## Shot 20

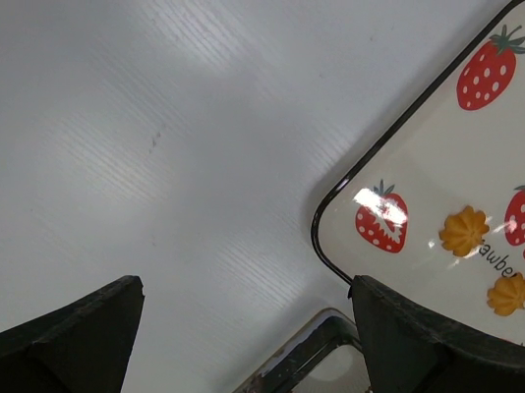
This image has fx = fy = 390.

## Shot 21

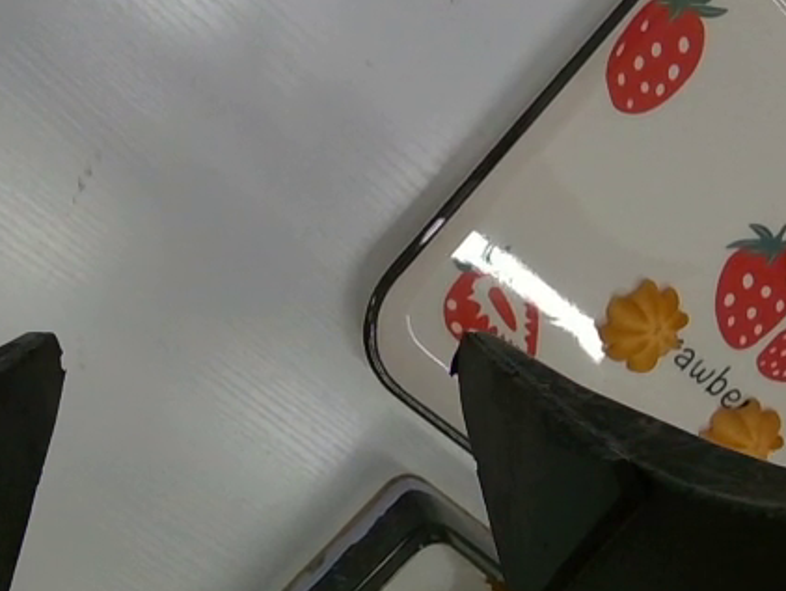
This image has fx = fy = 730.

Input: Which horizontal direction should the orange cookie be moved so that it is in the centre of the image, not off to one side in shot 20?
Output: Left.
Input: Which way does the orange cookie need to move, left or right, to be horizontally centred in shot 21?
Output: Left.
